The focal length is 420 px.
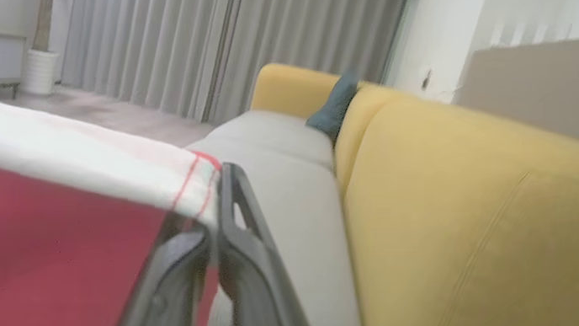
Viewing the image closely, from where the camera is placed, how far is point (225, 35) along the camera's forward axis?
3.72 meters

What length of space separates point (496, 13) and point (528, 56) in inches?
21.94

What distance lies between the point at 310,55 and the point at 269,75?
955 millimetres

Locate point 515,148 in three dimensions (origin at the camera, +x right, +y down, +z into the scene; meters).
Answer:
(0.276, -0.019, 0.571)

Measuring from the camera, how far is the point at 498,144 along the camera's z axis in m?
0.61

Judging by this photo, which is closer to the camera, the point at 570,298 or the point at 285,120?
the point at 570,298

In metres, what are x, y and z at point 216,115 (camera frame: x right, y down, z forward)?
(-0.686, -0.446, 3.859)

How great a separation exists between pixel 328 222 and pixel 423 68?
5.242 feet

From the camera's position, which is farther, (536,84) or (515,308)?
(536,84)

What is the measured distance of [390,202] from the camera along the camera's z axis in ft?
2.78

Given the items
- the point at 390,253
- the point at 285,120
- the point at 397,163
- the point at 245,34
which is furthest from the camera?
the point at 245,34

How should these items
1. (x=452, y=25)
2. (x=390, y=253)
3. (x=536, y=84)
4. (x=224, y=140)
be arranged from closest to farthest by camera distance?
(x=390, y=253) → (x=536, y=84) → (x=224, y=140) → (x=452, y=25)

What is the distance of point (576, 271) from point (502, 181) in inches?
4.39

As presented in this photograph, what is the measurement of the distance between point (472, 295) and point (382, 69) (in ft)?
11.12

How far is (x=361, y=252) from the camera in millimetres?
941

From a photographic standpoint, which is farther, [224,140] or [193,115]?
[193,115]

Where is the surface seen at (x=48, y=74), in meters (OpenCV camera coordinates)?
(-2.014, -0.743, 3.158)

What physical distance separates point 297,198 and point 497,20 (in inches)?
44.99

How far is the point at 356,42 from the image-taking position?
3.68 meters

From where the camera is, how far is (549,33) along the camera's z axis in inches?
65.18

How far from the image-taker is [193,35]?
370.8cm

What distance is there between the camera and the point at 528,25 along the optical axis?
165.7 centimetres

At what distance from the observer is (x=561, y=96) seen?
1.03 m
